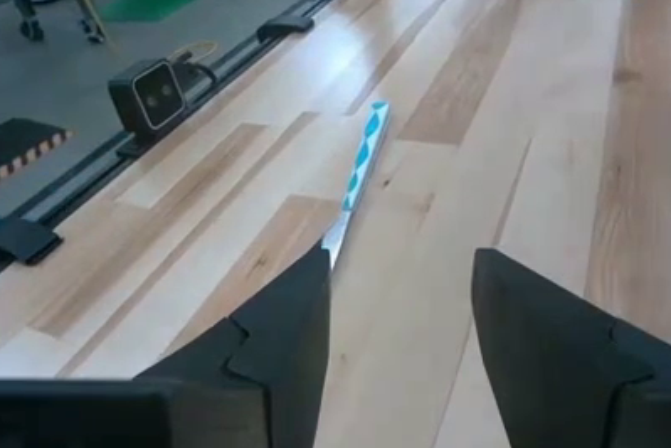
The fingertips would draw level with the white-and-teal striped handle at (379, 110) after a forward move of 297 mm.
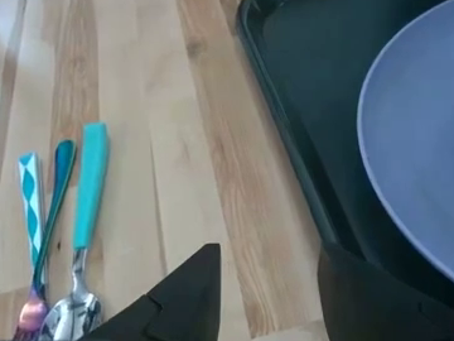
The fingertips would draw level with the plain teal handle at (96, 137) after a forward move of 227 mm.
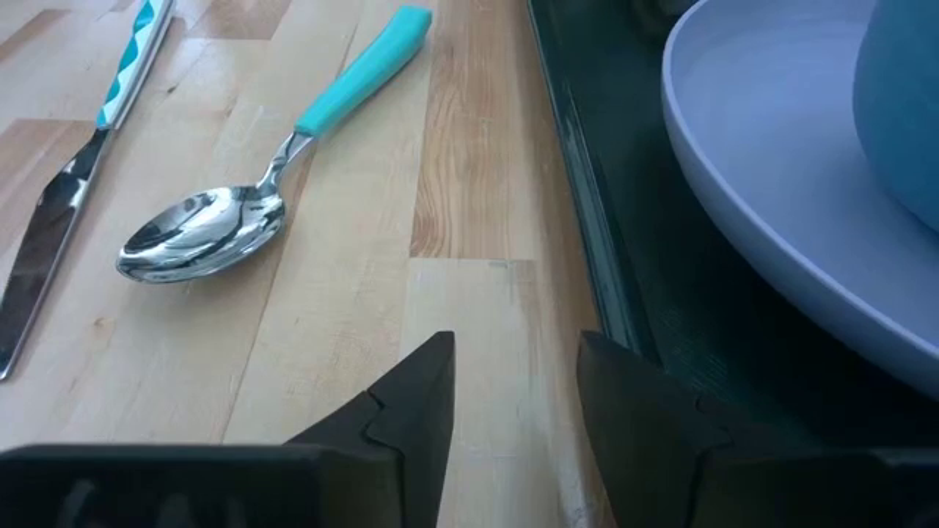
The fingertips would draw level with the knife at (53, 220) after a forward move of 69 mm.
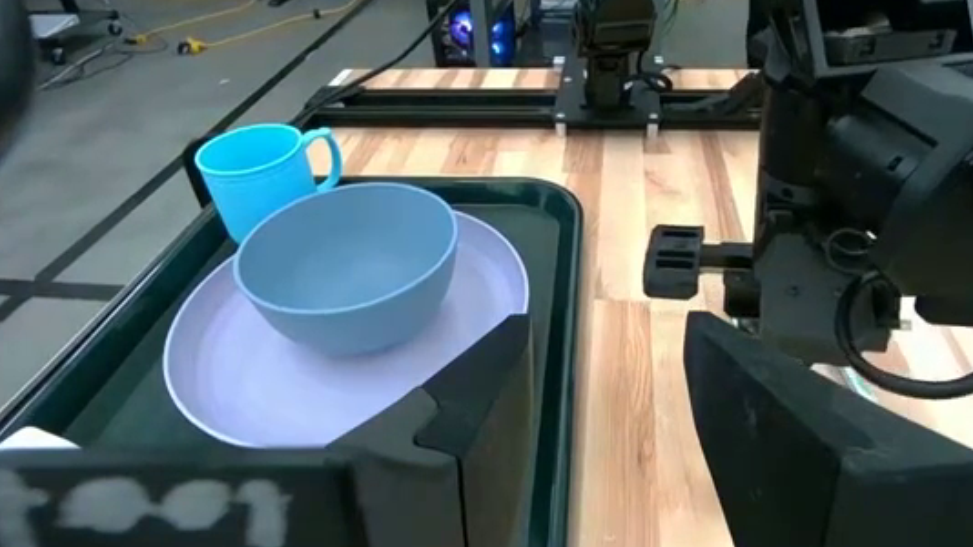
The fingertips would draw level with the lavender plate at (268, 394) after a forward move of 222 mm.
